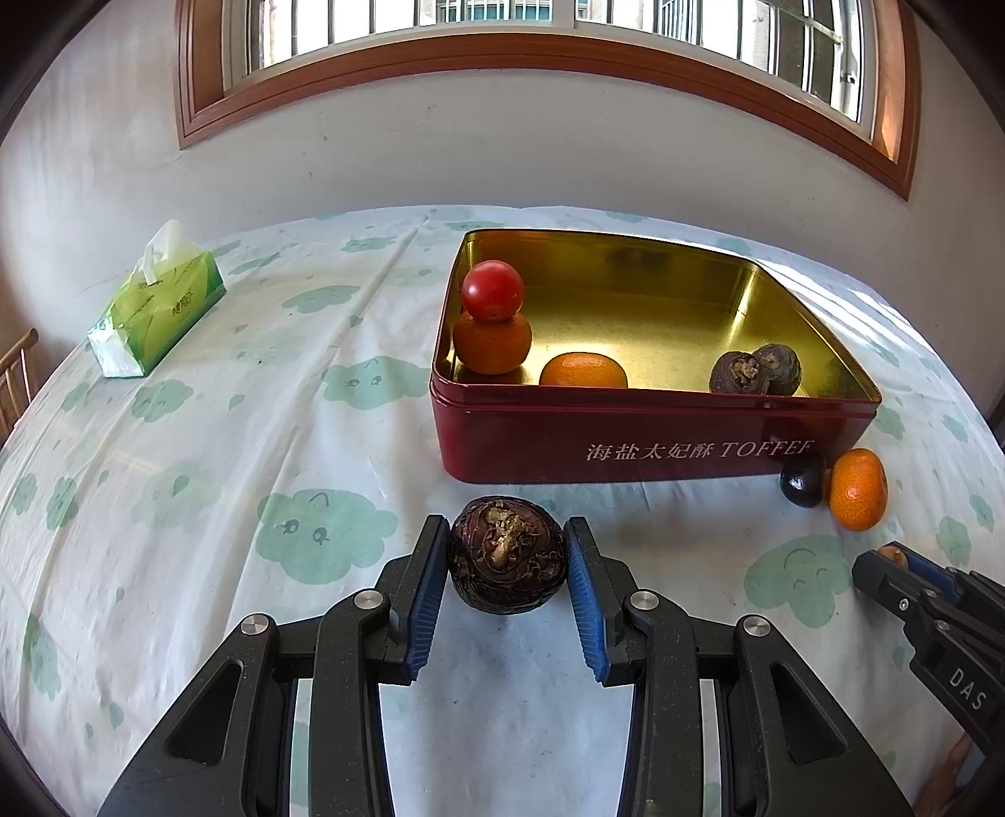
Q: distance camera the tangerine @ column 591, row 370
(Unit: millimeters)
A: Estimated at 166 millimeters.
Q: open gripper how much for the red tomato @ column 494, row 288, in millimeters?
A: Somewhere near 30 millimeters.
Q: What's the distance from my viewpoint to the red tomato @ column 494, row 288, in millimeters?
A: I'd estimate 172 millimeters.
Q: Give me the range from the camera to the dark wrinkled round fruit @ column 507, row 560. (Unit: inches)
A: Roughly 4.0 inches from the viewpoint.
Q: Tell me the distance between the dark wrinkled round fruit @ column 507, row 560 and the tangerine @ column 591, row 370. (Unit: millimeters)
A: The distance is about 96 millimeters.
